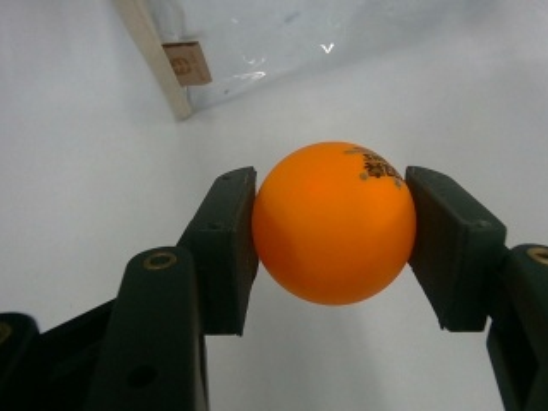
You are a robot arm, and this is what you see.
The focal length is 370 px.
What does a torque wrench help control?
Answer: How tightly a bolt is turned
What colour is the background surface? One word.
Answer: White
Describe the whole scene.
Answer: Two dark gripper fingers hold an orange ball with a small dark printed mark on it. Behind it is a plain white surface. Near the top are a pale strip, a small brown piece with a mark on it, and some clear plastic.
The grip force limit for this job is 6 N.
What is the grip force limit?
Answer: 6 N
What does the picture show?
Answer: A dark gripper is holding an orange ball above a white surface.
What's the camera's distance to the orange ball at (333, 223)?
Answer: About 0.083 metres.
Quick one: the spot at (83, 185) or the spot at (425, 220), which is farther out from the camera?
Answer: The spot at (83, 185).
